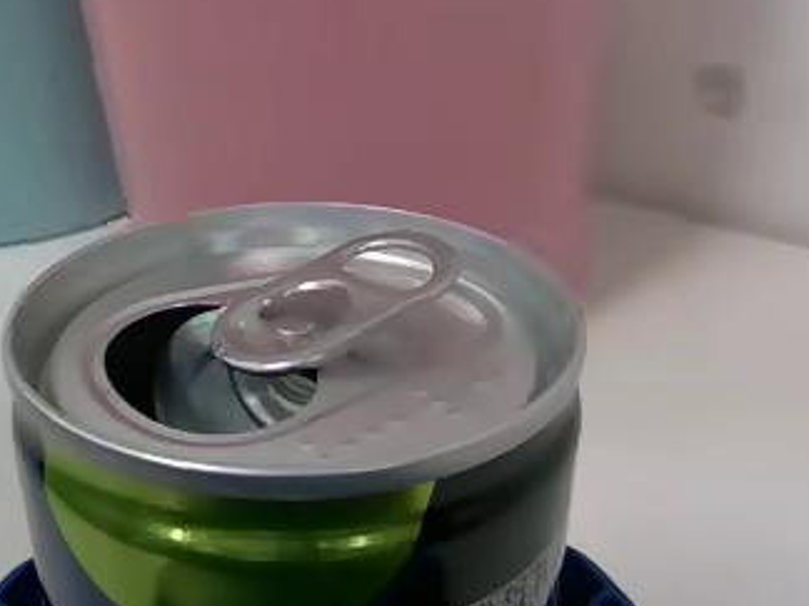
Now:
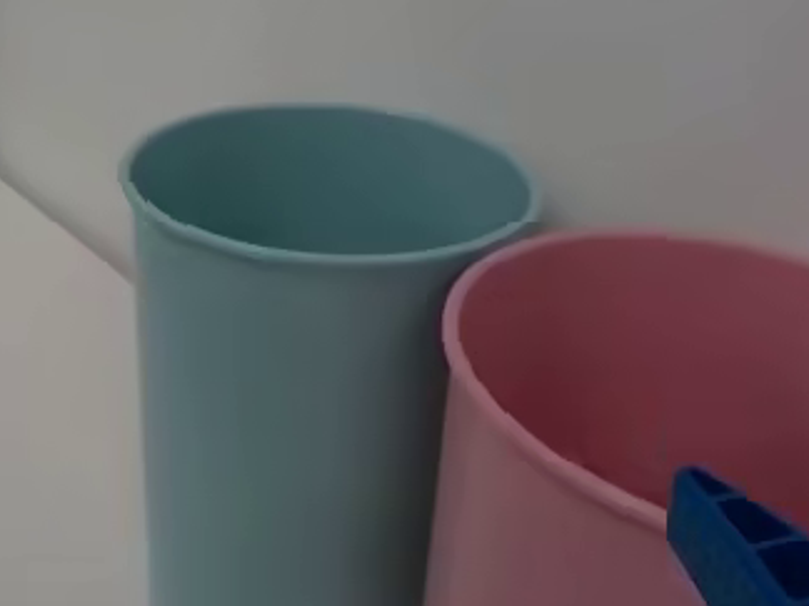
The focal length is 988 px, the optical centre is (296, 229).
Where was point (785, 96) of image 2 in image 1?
out of view
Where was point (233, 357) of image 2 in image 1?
out of view
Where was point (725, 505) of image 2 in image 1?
on the gripper
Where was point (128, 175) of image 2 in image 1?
out of view
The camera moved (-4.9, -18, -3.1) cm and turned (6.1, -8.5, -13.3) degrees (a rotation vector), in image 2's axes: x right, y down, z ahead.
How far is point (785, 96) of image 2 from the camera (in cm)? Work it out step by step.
Same point in image 1: out of view, so can't triangulate
Depth ≈ 33.3 cm
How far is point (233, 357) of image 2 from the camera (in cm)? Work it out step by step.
Same point in image 1: out of view, so can't triangulate
Depth ≈ 34.3 cm
